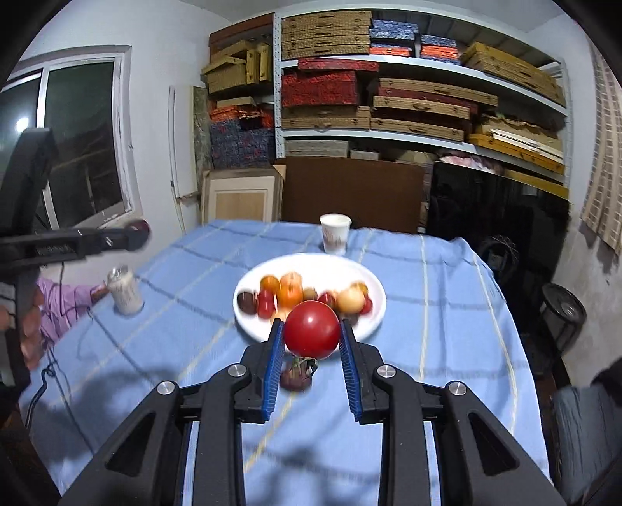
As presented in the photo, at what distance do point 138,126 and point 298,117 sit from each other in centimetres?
99.6

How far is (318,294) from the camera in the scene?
0.440m

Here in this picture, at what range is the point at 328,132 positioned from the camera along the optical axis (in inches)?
48.58

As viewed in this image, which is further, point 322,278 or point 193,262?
point 193,262

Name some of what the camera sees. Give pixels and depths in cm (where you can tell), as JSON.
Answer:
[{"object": "brown fruit", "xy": [297, 376]}, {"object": "plate", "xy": [311, 263], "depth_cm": 49.8}, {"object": "red tomato", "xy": [312, 335], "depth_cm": 11.0}]

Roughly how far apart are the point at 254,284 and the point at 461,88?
1479 mm

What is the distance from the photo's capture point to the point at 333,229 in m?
0.545

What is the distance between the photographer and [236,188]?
1480 millimetres

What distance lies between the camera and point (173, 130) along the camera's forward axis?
121.2cm

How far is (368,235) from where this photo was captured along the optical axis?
661 mm

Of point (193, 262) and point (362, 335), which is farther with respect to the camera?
point (193, 262)

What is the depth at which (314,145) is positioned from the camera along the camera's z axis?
1.327 meters

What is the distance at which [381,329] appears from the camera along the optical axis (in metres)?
0.365

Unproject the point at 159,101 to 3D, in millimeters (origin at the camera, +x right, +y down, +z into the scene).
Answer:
(-982, -1056, 1029)

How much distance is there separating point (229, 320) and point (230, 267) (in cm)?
18.2

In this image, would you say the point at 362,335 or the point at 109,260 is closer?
the point at 362,335

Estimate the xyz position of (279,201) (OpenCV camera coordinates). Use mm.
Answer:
(-201, -387, 1420)

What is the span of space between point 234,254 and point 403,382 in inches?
22.83
